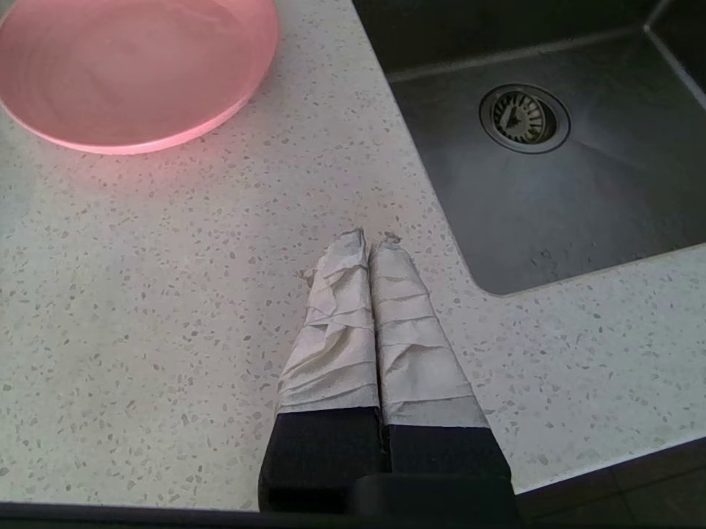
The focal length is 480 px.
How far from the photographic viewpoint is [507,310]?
0.937 feet

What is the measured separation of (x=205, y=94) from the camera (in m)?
0.338

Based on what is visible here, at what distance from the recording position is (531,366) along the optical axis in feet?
0.890

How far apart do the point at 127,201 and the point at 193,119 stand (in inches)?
2.91

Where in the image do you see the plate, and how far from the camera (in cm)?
[130, 66], 35.3 cm

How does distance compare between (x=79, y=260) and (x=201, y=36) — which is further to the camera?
(x=201, y=36)

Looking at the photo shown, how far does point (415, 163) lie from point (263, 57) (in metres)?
0.131

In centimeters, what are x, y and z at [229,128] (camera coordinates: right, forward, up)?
(-8.8, 33.3, 9.7)

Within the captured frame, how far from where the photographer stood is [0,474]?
22.4 centimetres

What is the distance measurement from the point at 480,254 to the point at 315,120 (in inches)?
11.24

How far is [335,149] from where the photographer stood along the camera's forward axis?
33.0cm

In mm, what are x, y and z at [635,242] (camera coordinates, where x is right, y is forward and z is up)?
(318, 563, 24)

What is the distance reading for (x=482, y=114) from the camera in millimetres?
649

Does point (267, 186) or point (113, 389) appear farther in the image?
point (267, 186)

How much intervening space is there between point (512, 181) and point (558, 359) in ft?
1.207

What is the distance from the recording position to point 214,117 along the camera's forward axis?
0.975 feet

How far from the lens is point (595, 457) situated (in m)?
0.253
